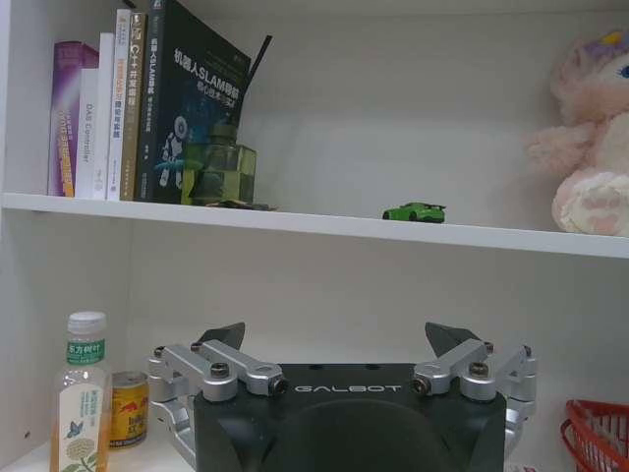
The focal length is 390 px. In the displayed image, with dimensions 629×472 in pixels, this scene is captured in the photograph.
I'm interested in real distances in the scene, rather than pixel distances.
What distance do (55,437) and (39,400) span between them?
0.107m

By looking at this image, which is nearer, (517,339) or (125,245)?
(517,339)

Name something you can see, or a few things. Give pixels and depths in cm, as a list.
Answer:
- tiny green toy car [413,210]: 42.1 cm
- drink bottle [82,394]: 45.1 cm

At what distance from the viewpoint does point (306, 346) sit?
0.627 meters

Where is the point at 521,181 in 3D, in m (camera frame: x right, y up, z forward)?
(0.304, 0.086, 0.556)

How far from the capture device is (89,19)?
0.556 meters

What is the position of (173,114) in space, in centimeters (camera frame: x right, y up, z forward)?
(-18.0, 16.3, 49.8)

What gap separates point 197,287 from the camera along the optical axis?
66.3cm

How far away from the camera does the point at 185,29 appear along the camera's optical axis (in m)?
0.496

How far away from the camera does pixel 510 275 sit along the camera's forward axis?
0.568 m

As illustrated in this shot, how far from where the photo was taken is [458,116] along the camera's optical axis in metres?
0.574

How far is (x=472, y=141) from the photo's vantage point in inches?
22.47

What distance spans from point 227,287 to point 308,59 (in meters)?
0.397

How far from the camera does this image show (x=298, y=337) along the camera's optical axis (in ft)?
2.064

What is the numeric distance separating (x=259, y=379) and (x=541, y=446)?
61.8 centimetres

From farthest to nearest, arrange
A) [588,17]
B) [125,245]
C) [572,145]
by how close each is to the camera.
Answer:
[125,245]
[588,17]
[572,145]

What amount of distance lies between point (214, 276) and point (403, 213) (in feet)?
1.186

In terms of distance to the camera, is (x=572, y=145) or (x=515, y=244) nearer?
(x=515, y=244)
